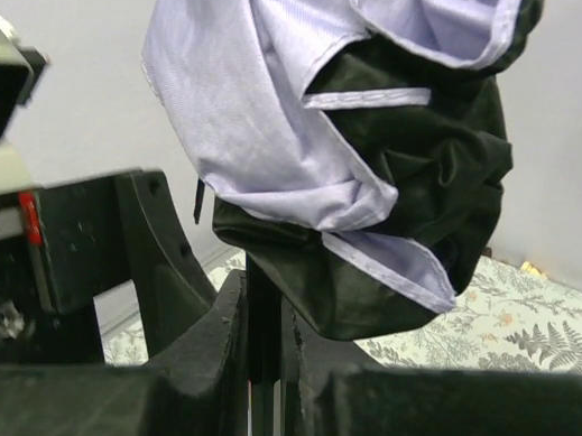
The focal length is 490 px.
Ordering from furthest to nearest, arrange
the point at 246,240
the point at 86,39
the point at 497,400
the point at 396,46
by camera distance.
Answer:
1. the point at 86,39
2. the point at 246,240
3. the point at 396,46
4. the point at 497,400

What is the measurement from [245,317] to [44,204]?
0.114m

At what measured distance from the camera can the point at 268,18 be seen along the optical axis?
70 mm

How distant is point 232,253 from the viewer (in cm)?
85.6

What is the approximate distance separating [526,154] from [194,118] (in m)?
0.681

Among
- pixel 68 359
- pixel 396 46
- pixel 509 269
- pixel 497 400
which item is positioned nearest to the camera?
pixel 497 400

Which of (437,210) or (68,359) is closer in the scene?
(437,210)

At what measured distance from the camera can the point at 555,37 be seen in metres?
0.578

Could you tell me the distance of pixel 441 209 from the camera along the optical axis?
0.078 metres

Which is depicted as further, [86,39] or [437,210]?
[86,39]

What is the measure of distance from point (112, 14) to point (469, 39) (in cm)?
69.3

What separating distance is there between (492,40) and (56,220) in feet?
0.547

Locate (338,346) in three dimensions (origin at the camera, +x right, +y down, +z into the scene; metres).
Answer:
(0.008, 0.023, 0.087)

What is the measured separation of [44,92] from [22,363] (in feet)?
1.766

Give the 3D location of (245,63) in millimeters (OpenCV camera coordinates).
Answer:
(-7, -23, 72)

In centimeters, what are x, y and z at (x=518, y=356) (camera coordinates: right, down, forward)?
(28.3, 17.3, 61.3)

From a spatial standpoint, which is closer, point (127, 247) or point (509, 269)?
point (127, 247)

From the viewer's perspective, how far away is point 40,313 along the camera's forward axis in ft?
0.615

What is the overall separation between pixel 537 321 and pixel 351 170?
2.242ft

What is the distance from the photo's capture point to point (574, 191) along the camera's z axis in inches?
25.71

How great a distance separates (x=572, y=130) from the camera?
616 mm

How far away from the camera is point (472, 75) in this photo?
6.8cm

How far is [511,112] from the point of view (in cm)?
65.7
